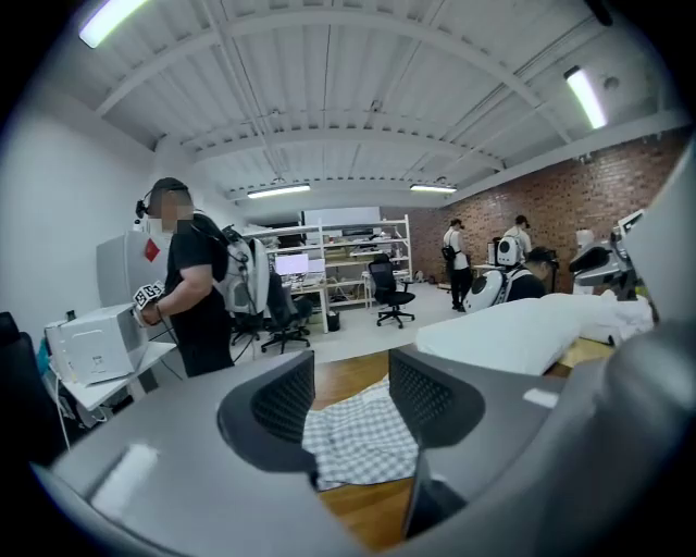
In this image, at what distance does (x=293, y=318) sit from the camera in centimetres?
183.6

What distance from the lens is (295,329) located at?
6.650 feet

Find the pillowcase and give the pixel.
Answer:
[358, 435]

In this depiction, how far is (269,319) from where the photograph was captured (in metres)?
1.758
